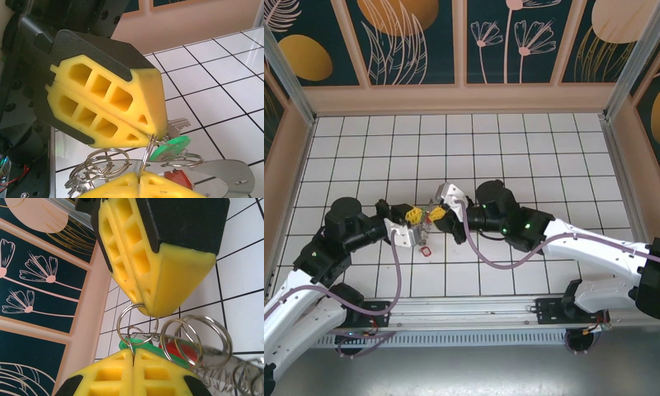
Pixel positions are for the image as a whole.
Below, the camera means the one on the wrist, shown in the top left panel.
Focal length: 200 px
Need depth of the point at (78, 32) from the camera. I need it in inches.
3.8in
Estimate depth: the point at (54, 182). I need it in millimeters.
351mm
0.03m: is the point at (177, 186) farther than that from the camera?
yes
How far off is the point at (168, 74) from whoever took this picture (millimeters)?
537mm
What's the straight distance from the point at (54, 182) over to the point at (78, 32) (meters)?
0.333m
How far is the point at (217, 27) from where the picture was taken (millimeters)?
684mm
